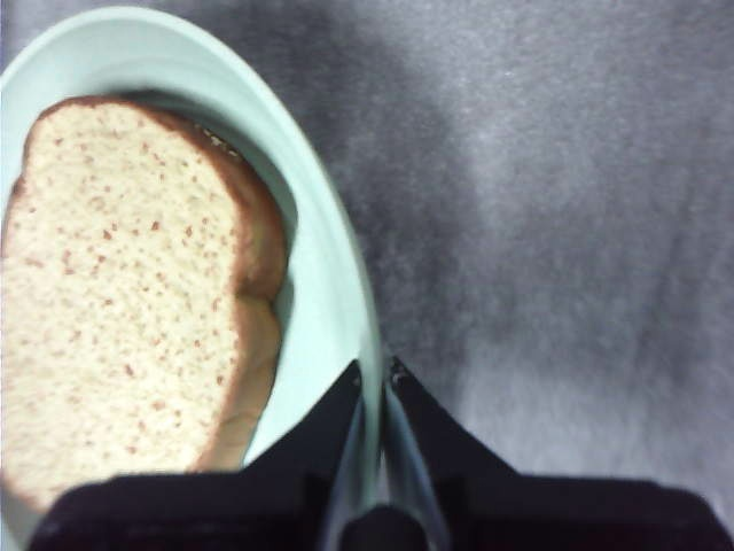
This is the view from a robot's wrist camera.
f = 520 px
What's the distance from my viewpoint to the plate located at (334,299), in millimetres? 143 millimetres
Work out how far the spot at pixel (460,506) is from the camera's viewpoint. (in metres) 0.062 metres
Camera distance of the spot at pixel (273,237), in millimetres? 147 millimetres
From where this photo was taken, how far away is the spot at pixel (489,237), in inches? 5.4 inches
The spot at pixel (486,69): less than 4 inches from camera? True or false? false
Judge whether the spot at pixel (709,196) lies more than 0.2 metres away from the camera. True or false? false
